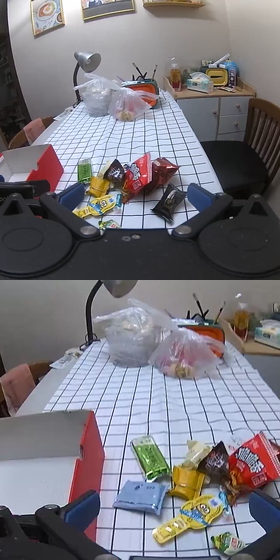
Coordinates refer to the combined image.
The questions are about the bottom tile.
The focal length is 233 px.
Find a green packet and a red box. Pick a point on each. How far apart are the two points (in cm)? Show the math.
Green packet: pixel (150, 456), depth ≈ 43.5 cm
Red box: pixel (22, 465), depth ≈ 43.3 cm
Offset in the image plane ≈ 29.3 cm
Depth offset = 43.5 − 43.3 = 0.2 cm
Total distance = √(offset in the image plane² + depth offset²) = √(29.3² + 0.2²) = 29.3 cm
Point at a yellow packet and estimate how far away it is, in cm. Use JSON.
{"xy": [187, 482], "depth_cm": 38.2}
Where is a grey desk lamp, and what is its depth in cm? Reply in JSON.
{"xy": [115, 281], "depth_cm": 70.2}
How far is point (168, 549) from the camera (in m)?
0.313
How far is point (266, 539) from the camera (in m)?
0.069
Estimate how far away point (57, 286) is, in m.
0.886
